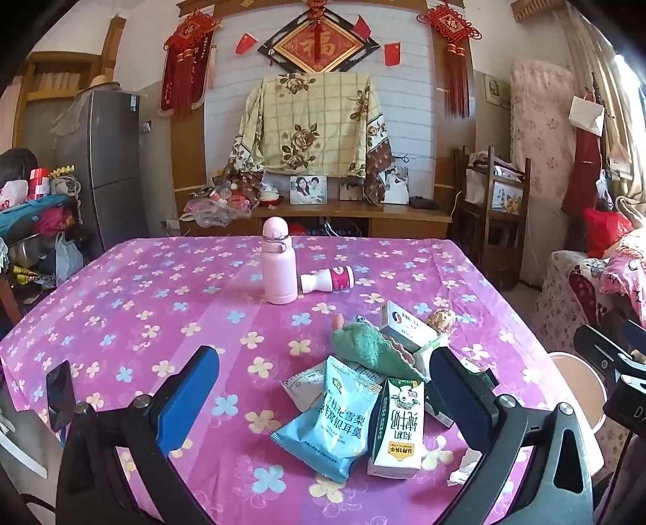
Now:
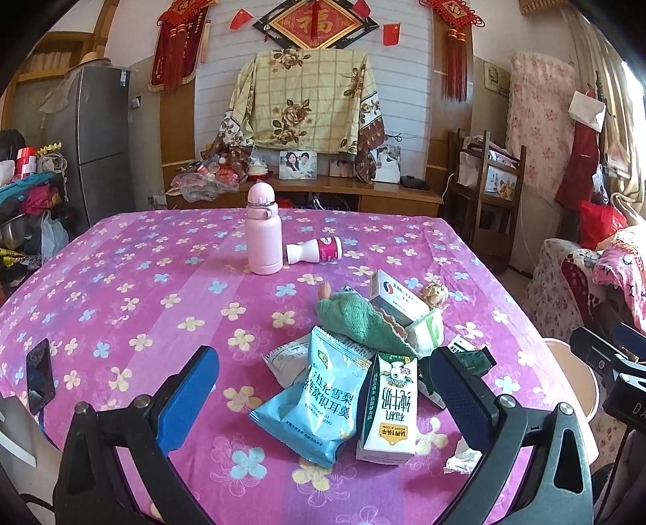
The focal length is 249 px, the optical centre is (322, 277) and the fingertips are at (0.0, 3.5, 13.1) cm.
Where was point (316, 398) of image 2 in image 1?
[331, 421]
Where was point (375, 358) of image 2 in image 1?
[385, 383]
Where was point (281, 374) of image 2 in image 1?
[299, 399]
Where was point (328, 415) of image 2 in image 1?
[342, 436]
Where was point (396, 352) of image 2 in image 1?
[404, 377]
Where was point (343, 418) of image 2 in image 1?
[356, 437]
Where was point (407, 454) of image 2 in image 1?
[414, 469]
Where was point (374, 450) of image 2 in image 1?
[383, 466]
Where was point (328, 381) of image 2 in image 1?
[342, 405]
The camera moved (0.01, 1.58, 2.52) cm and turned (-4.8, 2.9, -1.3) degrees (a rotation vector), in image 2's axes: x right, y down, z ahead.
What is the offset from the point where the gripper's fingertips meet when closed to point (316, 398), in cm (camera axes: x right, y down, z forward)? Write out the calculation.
In image 1: (331, 421)
Lens distortion: too large to triangulate
Depth by eye ≈ 20.5 cm
Right of the camera ≈ -0.5 cm
Down from the camera ≈ 10.9 cm
Offset = (right, down, depth) - fingertips = (-0.5, 10.9, 20.5) - (0.0, 3.5, 13.1) = (-0.5, 7.4, 7.4) cm
Between the fingers? no
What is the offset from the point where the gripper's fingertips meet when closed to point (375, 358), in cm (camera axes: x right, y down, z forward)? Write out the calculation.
In image 1: (385, 383)
Lens distortion: small
Corrected for the turn = (385, 383) rotated by (4.8, -2.9, 1.3) degrees = (368, 359)
Parallax in x = 368 - 375 = -7 px, too small to triangulate
Depth by eye ≈ 26.4 cm
Right of the camera ≈ 6.0 cm
Down from the camera ≈ 9.1 cm
Offset = (right, down, depth) - fingertips = (6.0, 9.1, 26.4) - (0.0, 3.5, 13.1) = (6.0, 5.6, 13.3) cm
Between the fingers? no
